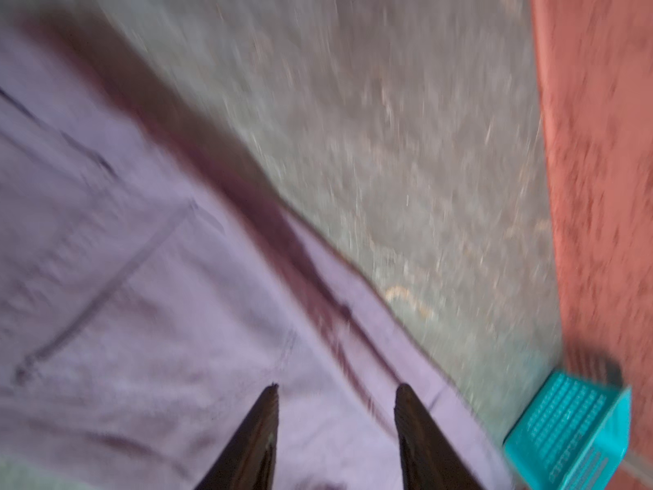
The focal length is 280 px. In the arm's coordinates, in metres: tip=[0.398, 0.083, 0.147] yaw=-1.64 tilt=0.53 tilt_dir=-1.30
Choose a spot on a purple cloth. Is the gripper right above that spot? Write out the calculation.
Purple cloth: pixel (145, 293)
Spot straight below the gripper: (247, 267)
Error right in the image: about -0.065 m
Error up in the image: about -0.004 m
Image right, in the arm's axes = (cos(yaw), sin(yaw)) = (cos(-1.64), sin(-1.64)) = (-0.069, -0.998)
Image up, in the arm's axes = (-sin(yaw), cos(yaw)) = (0.998, -0.069)
Move = error right * image right + error up * image up = -0.065 * (-0.069, -0.998) + (-0.004) * (0.998, -0.069) = (0.000, 0.065) m
Target = tip + move = (0.398, 0.083) + (0.000, 0.065) = (0.398, 0.148) m
Length of the move = sqrt(0.000^2 + 0.065^2) = 0.065 m
Lined up (within 0.02 m)? 0.065 >= 0.02, so no
